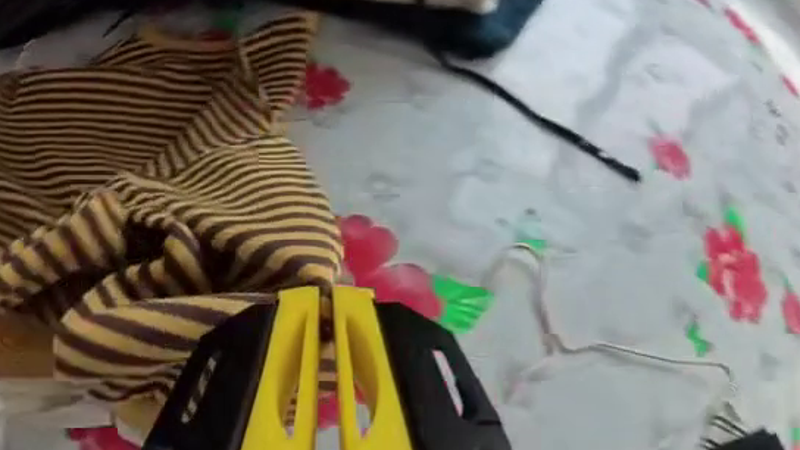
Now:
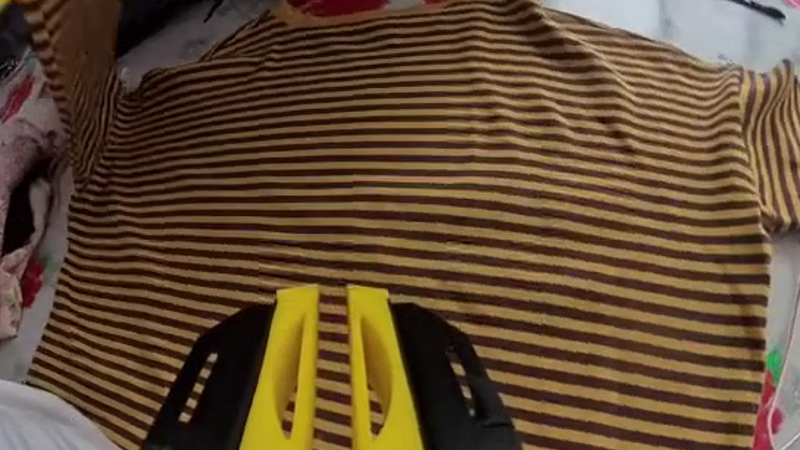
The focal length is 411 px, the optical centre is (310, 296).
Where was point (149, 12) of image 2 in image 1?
[59, 7]
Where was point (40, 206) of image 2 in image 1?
out of view
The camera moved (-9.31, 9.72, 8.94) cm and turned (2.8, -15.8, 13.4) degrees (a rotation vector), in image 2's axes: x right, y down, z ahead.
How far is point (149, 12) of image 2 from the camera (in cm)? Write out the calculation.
Match in image 1: (59, 7)
Lens distortion: too large to triangulate
Depth by eye ≈ 52.8 cm
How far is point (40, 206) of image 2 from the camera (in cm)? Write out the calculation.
Match in image 1: out of view, so can't triangulate
Depth by eye ≈ 49.7 cm
